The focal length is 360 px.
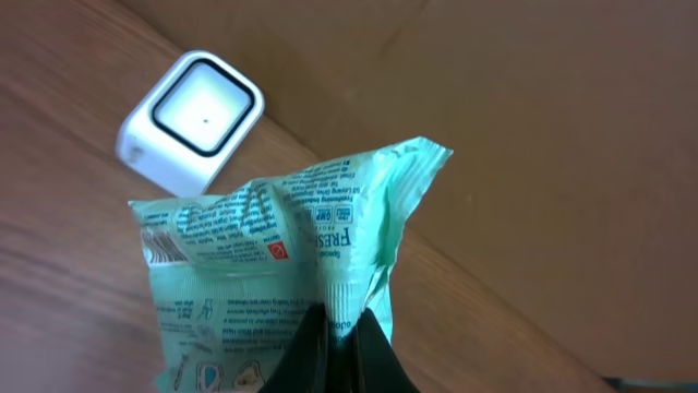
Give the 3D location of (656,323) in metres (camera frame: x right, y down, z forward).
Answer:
(0.392, 0.163, 0.444)

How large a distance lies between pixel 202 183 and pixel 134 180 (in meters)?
0.076

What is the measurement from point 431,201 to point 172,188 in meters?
0.300

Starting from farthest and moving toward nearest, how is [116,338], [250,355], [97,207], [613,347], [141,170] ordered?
[613,347], [141,170], [97,207], [116,338], [250,355]

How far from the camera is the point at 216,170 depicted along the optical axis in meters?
0.333

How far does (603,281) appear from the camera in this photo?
0.427 metres

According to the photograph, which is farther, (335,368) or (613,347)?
(613,347)

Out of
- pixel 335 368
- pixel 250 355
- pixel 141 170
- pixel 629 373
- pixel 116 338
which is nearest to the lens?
pixel 335 368

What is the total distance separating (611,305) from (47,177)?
2.122 ft

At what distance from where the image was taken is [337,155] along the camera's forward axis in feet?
1.510

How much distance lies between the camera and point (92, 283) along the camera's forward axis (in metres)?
0.305

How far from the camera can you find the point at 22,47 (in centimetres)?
34.7

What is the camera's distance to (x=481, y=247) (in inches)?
18.69

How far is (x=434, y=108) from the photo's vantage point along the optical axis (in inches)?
13.91

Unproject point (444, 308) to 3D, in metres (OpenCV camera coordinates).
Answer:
(0.134, 0.154, 0.480)

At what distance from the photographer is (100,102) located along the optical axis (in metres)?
0.364

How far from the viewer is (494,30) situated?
28.1cm

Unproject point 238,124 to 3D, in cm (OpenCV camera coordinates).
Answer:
(-10.4, -6.8, 34.2)

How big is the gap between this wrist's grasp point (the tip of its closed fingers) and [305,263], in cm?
2.0

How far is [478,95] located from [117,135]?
35.9cm

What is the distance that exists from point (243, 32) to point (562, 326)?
59.7cm

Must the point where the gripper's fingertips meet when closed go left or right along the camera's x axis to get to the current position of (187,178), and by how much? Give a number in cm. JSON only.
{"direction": "left", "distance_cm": 15.2}

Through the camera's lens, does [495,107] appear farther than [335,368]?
Yes

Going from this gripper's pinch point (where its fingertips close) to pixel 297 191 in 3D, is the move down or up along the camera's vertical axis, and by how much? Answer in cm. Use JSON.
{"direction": "up", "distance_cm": 3.6}

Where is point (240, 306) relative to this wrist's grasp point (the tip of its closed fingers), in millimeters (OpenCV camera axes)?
(-32, -1, 13)

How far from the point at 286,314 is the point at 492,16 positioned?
0.278 meters
